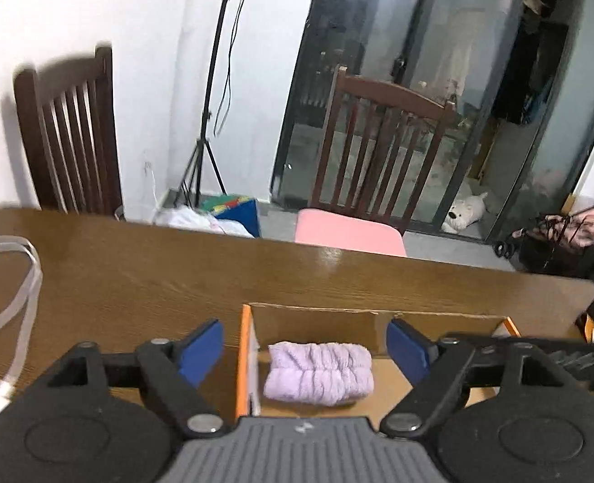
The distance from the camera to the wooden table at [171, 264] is 0.43 m.
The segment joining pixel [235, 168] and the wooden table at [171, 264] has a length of 1.47 m.
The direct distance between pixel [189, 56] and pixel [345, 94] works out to 0.92 m.
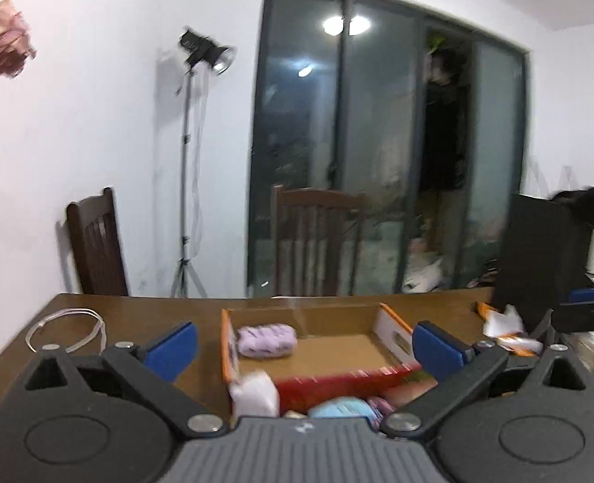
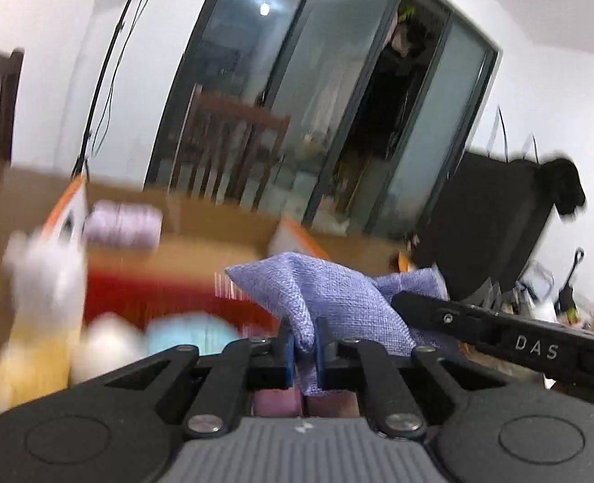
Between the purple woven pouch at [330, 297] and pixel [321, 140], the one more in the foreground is the purple woven pouch at [330, 297].
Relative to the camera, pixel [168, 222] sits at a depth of 0.48 m.
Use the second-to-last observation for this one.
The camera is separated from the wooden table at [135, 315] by 0.70 m.
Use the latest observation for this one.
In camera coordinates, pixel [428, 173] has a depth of 2.67 m.
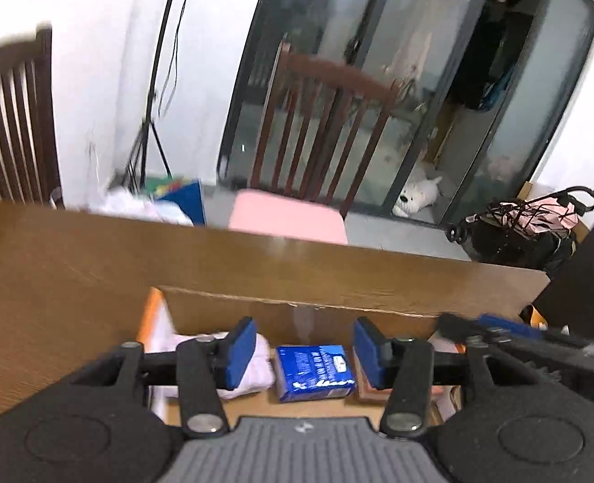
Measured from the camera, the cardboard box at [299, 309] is 0.33 m away.
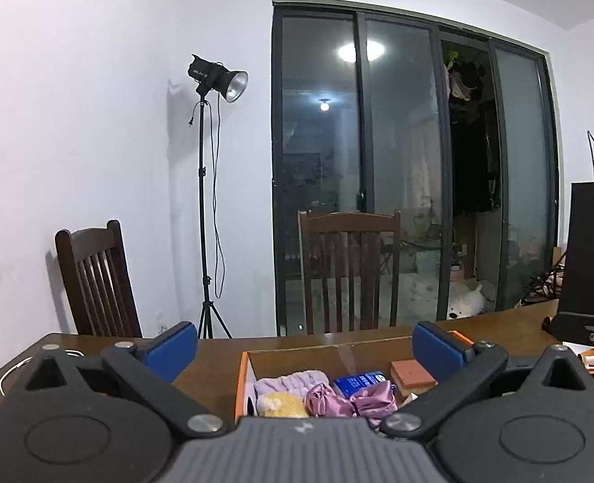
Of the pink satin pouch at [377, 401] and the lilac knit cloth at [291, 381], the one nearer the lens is the pink satin pouch.
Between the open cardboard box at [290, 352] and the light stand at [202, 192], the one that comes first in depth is the open cardboard box.
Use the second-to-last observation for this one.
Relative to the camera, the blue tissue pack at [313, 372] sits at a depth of 0.32 m.
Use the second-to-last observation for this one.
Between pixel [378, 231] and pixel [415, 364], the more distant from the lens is pixel [378, 231].
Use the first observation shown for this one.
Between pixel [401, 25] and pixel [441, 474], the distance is 1.99 m.
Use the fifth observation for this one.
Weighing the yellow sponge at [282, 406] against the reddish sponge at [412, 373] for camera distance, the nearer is the yellow sponge.
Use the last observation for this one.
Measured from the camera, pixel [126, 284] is 1.04 m away.
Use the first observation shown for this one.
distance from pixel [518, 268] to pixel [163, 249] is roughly 2.37 m
